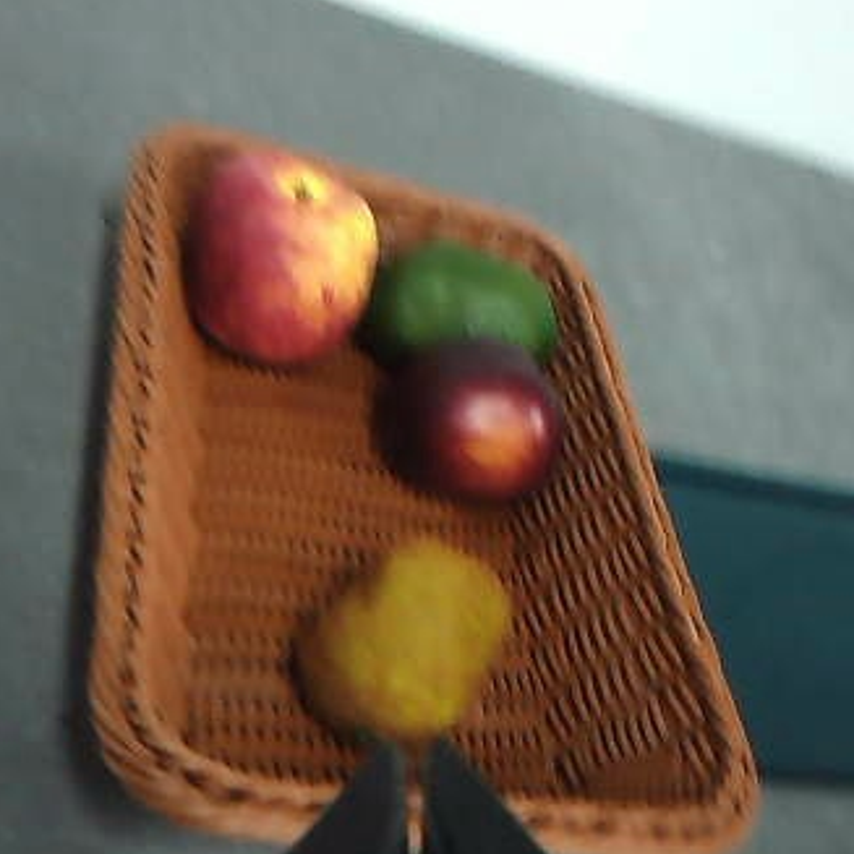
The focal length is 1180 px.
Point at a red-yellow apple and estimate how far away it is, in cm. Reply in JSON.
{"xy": [280, 254], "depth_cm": 41.4}
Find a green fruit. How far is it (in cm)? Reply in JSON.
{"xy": [455, 299], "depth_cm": 45.5}
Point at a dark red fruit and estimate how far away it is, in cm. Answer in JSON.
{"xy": [476, 419], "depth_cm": 41.6}
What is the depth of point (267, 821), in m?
0.286
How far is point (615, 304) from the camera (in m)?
0.623
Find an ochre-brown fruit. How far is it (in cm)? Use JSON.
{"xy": [403, 638], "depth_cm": 34.1}
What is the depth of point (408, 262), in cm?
46.4
